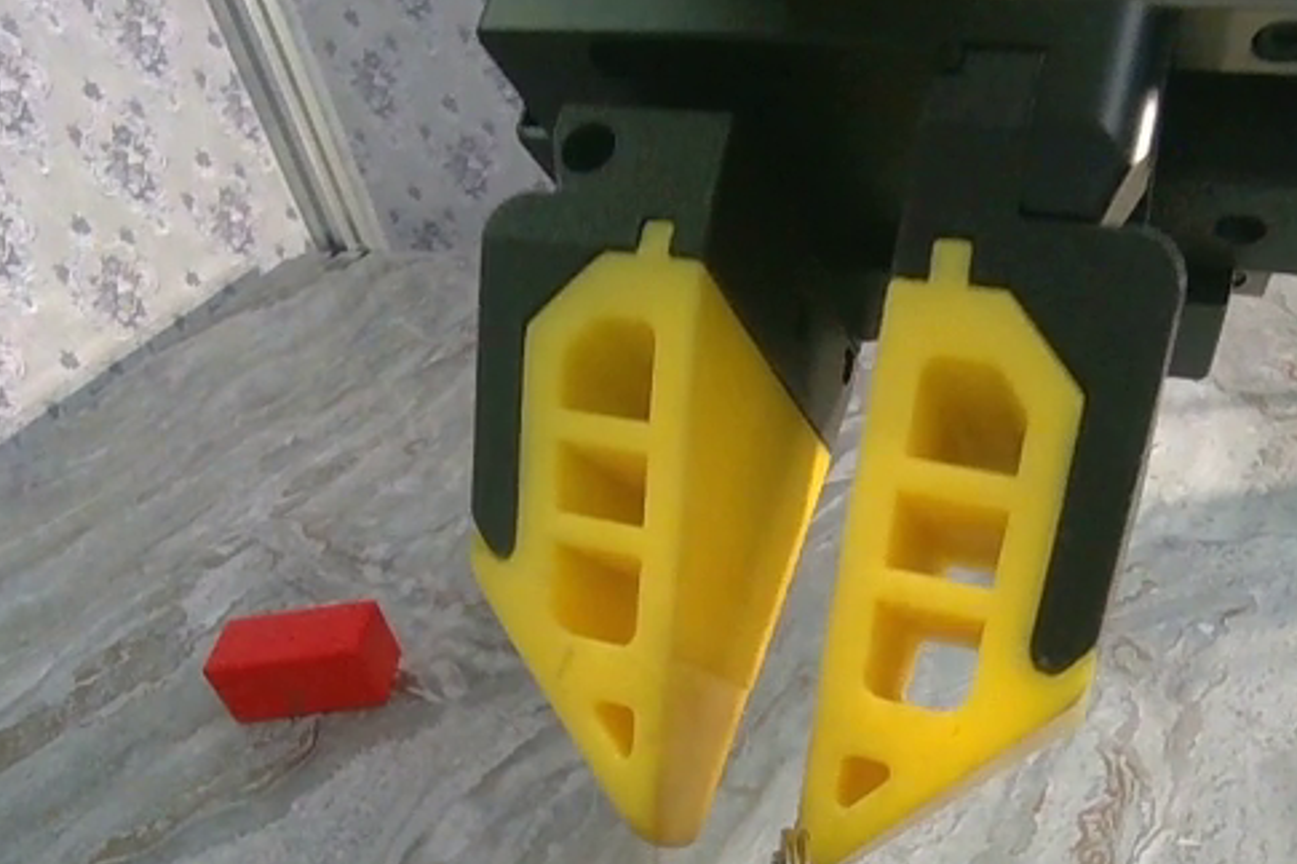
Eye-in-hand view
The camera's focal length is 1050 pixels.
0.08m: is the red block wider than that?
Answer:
no
